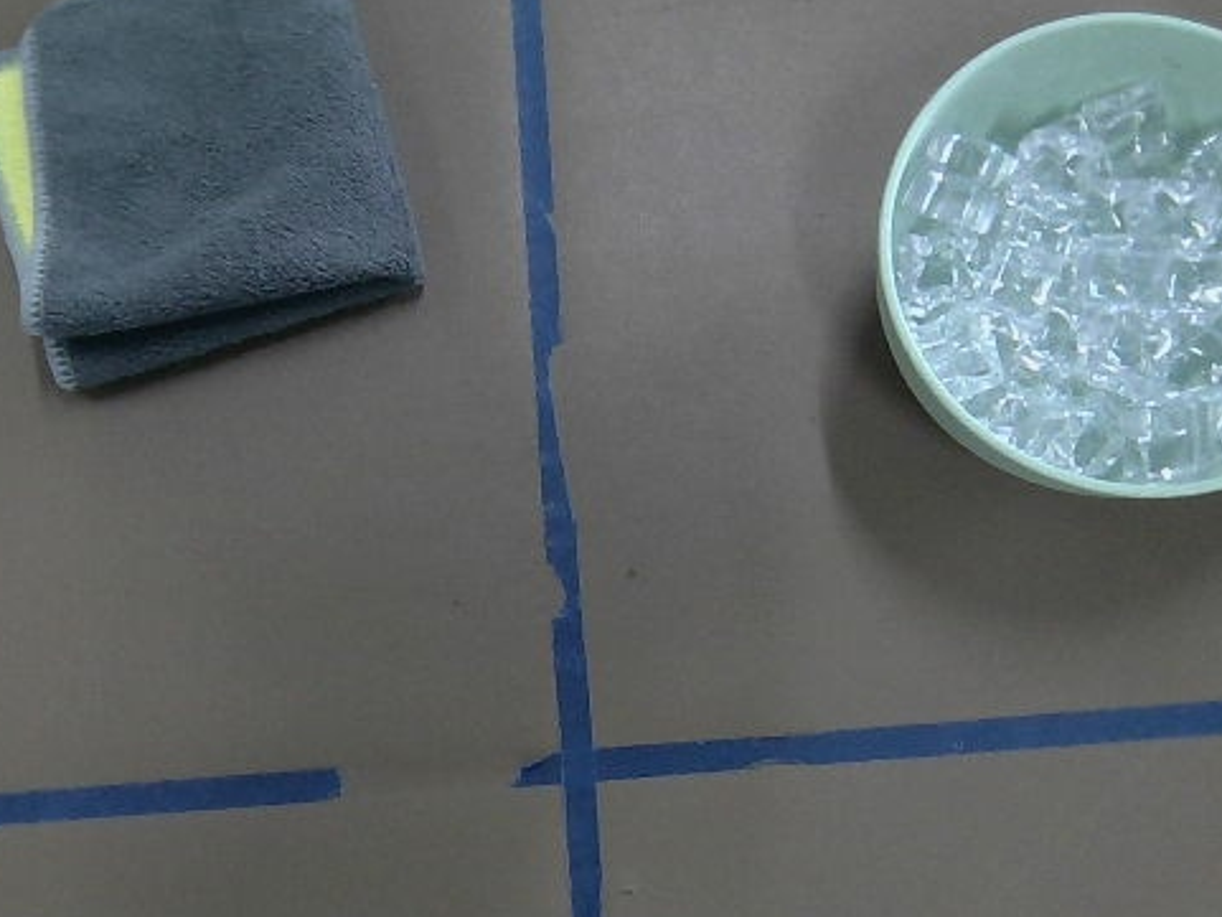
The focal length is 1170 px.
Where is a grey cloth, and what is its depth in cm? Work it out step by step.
Position in the image: (217, 179)
Edges: (37, 203), (379, 105)
Size in pixels = sqrt((379 - 37)^2 + (203 - 105)^2) = 356 px
Physical size ≈ 11.3 cm
Distance = focal length * physical size / size in pixels = 1170 * 11.3 / 356 = 37.1 cm
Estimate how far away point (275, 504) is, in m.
0.370
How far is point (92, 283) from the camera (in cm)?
36.0
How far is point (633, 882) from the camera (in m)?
0.349
